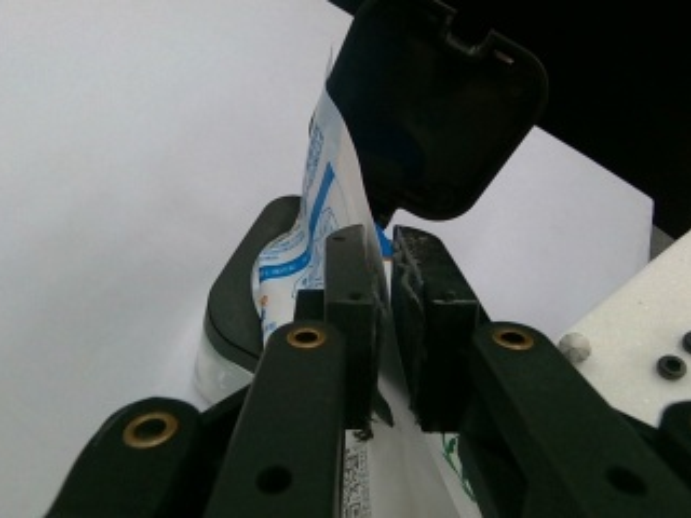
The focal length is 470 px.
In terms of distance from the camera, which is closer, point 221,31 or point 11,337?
point 11,337

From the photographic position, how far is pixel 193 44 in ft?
1.15

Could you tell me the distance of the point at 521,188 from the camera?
386 millimetres

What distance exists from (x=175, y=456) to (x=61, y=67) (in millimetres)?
326

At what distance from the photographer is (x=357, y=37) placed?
165 millimetres

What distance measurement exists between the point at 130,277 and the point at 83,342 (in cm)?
3.9

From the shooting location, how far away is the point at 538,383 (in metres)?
0.07

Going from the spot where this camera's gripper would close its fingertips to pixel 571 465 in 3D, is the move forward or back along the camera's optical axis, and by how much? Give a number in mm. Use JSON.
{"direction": "back", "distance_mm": 60}

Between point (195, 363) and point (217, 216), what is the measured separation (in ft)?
0.30

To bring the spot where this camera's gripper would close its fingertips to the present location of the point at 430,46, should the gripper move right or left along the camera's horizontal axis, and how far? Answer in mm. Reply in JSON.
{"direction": "right", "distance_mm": 23}

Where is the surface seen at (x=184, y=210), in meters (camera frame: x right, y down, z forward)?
(-0.093, -0.028, 0.268)

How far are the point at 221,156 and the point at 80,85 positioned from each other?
100 mm

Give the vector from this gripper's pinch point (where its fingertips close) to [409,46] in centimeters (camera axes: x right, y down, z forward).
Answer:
(1.5, -7.6, 5.2)

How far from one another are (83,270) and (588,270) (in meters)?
0.34

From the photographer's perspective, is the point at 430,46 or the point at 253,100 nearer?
the point at 430,46

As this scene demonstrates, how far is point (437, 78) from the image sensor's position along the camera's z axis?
0.17 meters

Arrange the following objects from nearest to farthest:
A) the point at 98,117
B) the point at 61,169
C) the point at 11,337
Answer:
1. the point at 11,337
2. the point at 61,169
3. the point at 98,117

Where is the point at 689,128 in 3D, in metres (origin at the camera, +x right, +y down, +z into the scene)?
(0.415, -0.158, 0.573)

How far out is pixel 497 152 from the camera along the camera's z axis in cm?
17.6

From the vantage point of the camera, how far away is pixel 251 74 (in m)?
0.35

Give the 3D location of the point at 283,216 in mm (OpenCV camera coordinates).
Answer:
(-24, -17, 185)

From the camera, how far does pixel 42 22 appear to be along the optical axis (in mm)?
312

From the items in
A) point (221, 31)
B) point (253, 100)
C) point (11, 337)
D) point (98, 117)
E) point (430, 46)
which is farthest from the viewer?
point (221, 31)

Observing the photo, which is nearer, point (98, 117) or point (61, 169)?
point (61, 169)

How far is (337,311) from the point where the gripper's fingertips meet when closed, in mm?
32

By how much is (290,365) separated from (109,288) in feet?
0.64

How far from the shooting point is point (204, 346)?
0.22 metres
